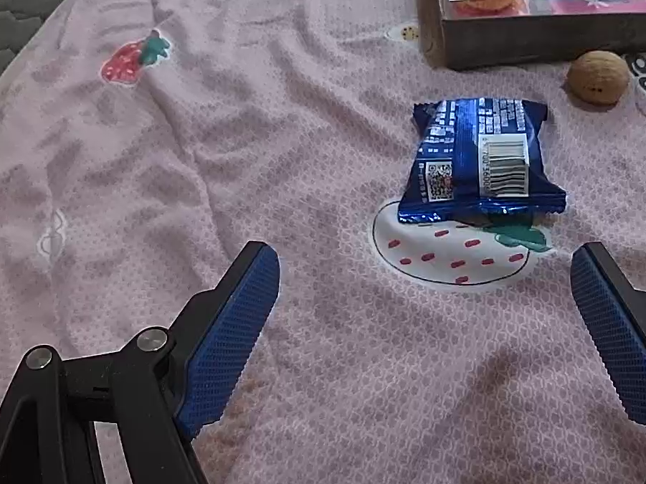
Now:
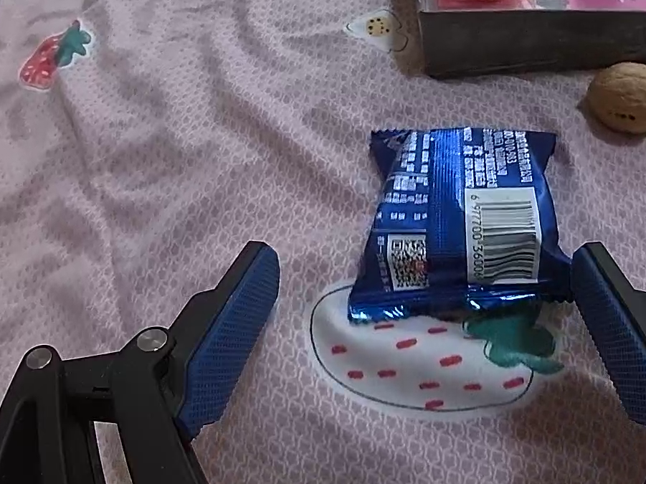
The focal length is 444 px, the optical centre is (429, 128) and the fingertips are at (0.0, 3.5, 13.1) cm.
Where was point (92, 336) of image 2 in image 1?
[194, 259]
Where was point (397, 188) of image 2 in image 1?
[433, 134]
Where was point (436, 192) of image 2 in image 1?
[459, 136]
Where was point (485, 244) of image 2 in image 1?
[490, 166]
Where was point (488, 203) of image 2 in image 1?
[494, 142]
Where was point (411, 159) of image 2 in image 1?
[443, 117]
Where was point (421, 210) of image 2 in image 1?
[449, 147]
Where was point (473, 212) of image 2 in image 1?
[484, 147]
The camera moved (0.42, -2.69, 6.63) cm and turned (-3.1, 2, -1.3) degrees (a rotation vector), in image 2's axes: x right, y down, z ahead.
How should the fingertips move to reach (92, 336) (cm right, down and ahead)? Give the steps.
Same point in image 1: (194, 259)
Lens distortion: too large to triangulate
Estimated depth ≈ 11.4 cm
Right of the camera ≈ -12.3 cm
Down from the camera ≈ 7.6 cm
Offset = (right, down, depth) - fingertips = (-12.3, 7.6, 11.4) - (0.0, 3.5, 13.1) = (-12.3, 4.1, -1.7) cm
Would closing now pinch that exact spot? no
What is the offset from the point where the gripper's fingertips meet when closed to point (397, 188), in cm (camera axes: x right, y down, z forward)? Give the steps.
Same point in image 1: (433, 134)
Lens distortion: small
Without the rotation = (433, 134) rotated by (3.1, -2, 1.3) degrees = (418, 110)
Parallax in y = 110 - 188 = -78 px
Pixels from centre = 110 - 128 = -18 px
Depth = (focal length × move down - pixels from centre × move ahead) / parallax = (444 × (-2.69) - (-18) × 6.63) / (-78) = (-1194.36 - (-119.34)) / (-78) = -1075.02 / (-78) = 13.8 cm
Right of the camera = (x - centre x) × depth / focal length = (397 - 429) × 13.8 / 444 = -1.0 cm
Down from the camera = (y - centre y) × depth / focal length = (188 - 128) × 13.8 / 444 = 1.9 cm
Offset = (right, down, depth) - fingertips = (-1.0, 1.9, 13.8) - (0.0, 3.5, 13.1) = (-1.0, -1.6, 0.7) cm
Would closing now pinch that exact spot? maybe
